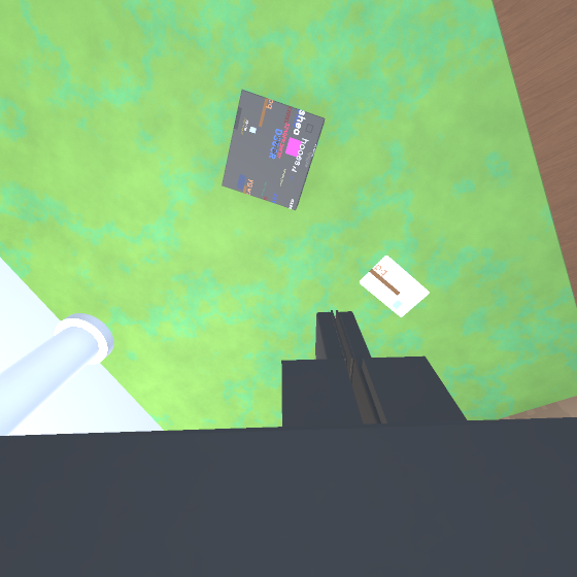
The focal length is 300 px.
the depth at the spot at x=440, y=34? Use m. 0.316
Camera-to-spot at x=542, y=93 range? Use m. 0.813
Kindly provide the distance between the card at x=394, y=286 and the box at x=271, y=149. Use m. 0.245
Which object lies further away from the lens, the spot at x=126, y=361 or the card at x=394, y=286? spot at x=126, y=361
need distance the spot at x=119, y=379 to the spot at x=126, y=361
Use m. 0.048
